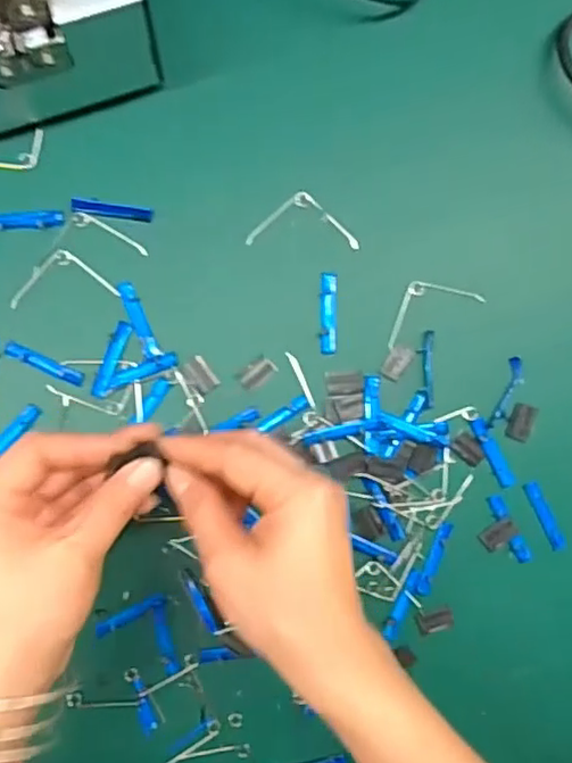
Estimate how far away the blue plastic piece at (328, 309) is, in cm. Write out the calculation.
Endpoints: (328, 272), (328, 355)
Real span ≈ 4.7 cm
Span in the image = 355 − 272 = 83 px
Focal length ≈ 690 px
Depth = focal length × real span / span in the image = 690 × 4.7 / 83 = 39.1 cm
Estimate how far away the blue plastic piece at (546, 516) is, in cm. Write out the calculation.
Endpoints: (528, 481), (562, 550)
Real span ≈ 4.5 cm
Span in the image = √((562 − 528)² + (550 − 481)²) = 77 px
Depth = focal length × real span / span in the image = 690 × 4.5 / 77 = 40.3 cm
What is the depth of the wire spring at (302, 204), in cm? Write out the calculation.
Endpoints: (245, 239), (359, 244)
Real span ≈ 6.4 cm
Span in the image = √((359 − 245)² + (244 − 239)²) = 114 px
Depth = focal length × real span / span in the image = 690 × 6.4 / 114 = 38.7 cm
